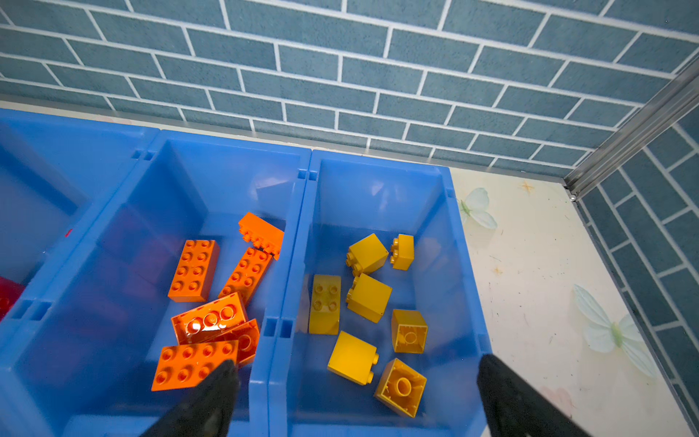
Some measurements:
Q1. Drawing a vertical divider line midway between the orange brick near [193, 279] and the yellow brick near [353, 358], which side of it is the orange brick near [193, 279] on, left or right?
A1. left

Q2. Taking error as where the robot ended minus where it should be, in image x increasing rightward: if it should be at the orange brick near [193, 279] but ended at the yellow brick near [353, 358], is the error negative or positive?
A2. positive

